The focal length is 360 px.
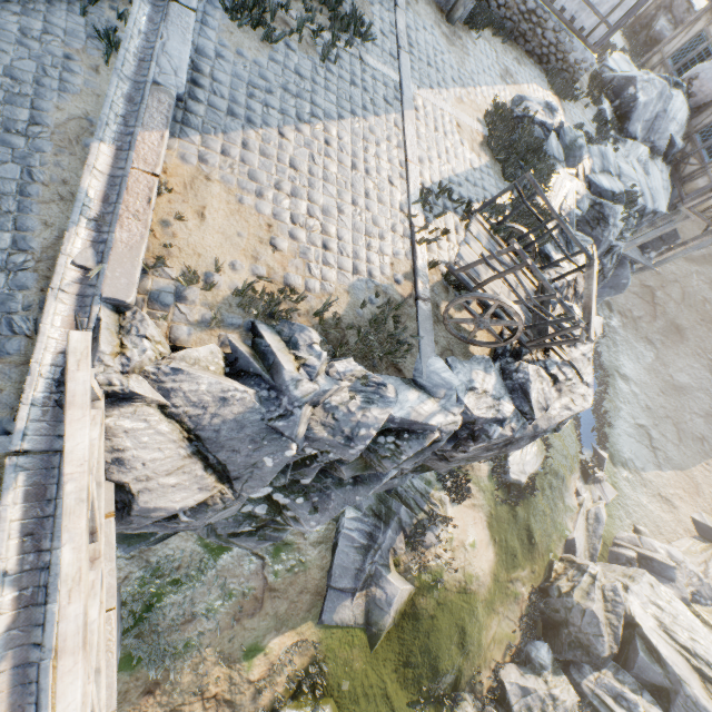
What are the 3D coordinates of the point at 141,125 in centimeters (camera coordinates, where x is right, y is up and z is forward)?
(-253, 272, 420)

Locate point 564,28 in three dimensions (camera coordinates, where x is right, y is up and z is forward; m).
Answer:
(6.31, 9.91, 10.77)

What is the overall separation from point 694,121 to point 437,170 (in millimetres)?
16329

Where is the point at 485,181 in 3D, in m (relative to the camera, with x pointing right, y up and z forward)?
(2.88, 3.87, 7.91)

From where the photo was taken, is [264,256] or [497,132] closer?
[264,256]

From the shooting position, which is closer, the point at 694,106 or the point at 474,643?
the point at 474,643

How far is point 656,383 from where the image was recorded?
93.0 ft

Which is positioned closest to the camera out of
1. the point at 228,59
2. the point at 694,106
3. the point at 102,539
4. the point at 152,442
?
the point at 102,539

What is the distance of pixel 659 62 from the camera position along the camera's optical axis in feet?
56.6

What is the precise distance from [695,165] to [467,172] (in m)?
14.4

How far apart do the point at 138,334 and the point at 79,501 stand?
5.94 feet

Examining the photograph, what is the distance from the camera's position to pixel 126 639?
747 centimetres

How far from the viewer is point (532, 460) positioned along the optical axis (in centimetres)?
1733

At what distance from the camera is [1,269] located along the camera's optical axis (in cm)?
352

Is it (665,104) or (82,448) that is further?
(665,104)

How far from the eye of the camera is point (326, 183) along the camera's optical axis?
5.58 meters

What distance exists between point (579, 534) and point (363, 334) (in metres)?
20.7

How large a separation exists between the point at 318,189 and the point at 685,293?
3965cm

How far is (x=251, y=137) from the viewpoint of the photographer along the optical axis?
5133mm

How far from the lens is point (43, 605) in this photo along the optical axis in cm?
271

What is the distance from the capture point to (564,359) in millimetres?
6504

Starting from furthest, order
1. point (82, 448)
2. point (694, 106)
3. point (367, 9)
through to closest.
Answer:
1. point (694, 106)
2. point (367, 9)
3. point (82, 448)

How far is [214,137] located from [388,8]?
641 cm
